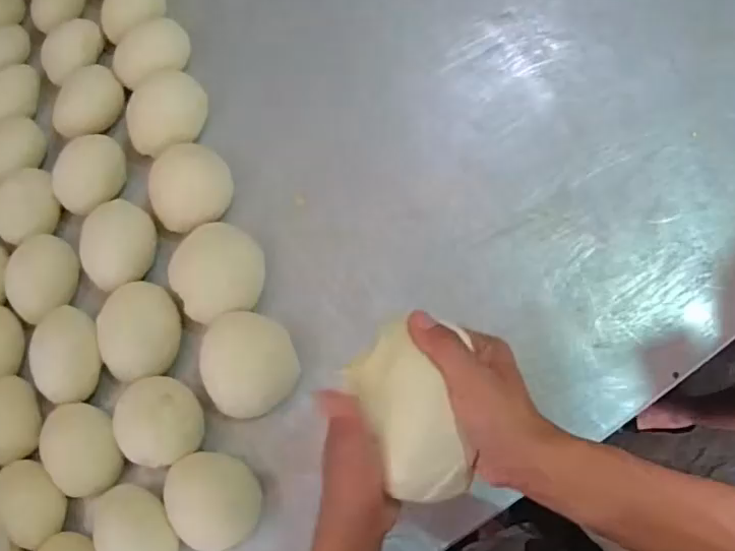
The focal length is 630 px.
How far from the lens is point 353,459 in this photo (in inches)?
14.27

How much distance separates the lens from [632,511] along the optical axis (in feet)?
1.066

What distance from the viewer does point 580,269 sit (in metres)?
0.531

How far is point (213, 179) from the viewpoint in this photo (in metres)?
0.574

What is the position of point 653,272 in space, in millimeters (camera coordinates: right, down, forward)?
(255, -6, 521)

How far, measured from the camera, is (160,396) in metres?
0.506

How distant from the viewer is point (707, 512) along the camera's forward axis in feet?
0.992

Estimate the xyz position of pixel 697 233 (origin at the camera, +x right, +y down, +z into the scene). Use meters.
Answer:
(0.305, -0.045, 0.527)

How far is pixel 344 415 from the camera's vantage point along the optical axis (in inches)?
14.36

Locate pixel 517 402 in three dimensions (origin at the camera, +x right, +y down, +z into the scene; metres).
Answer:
(0.089, 0.076, 0.361)

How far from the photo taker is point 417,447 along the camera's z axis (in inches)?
14.42

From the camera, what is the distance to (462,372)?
1.207 ft
